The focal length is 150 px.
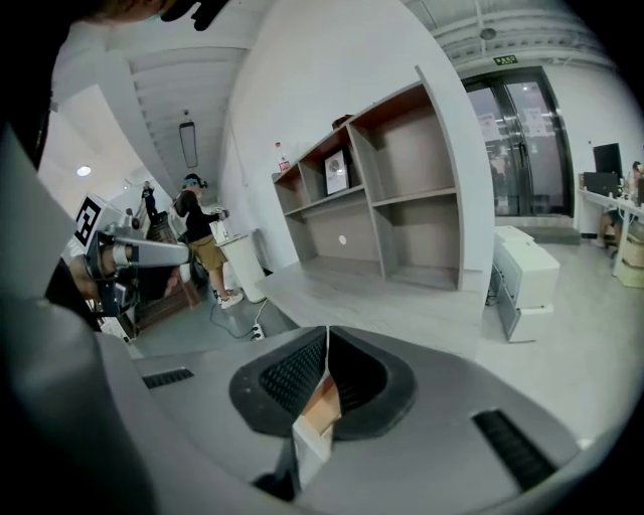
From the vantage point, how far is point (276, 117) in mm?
793

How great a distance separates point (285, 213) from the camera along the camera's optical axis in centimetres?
91.0

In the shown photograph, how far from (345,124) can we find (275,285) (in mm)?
773

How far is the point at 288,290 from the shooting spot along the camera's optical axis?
0.684 metres

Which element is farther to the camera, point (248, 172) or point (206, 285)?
point (206, 285)

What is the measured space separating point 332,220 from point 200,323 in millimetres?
1934

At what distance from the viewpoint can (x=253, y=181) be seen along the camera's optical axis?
1.461 metres

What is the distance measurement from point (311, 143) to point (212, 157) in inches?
126.24

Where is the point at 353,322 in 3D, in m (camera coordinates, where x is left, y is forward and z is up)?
(-0.076, 0.382, -0.185)

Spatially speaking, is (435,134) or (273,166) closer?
(435,134)

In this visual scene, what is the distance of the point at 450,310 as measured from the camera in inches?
11.69

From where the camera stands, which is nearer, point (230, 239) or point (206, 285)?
point (230, 239)

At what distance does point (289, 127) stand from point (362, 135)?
0.598m

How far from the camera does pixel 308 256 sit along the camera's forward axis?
3.421ft

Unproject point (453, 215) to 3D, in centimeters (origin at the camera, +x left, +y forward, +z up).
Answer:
(-39.9, 38.3, 11.8)

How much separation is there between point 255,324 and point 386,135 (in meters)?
1.544

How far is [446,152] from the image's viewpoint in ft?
1.046

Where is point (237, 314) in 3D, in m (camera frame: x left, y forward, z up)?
(0.942, 1.435, -0.655)

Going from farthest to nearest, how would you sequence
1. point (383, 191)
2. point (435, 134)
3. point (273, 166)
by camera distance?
point (273, 166) → point (383, 191) → point (435, 134)

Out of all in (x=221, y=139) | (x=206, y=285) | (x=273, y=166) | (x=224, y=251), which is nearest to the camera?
(x=273, y=166)

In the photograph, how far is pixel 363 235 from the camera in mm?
696

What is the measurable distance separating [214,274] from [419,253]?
1.985 m

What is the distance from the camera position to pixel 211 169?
282.3 cm
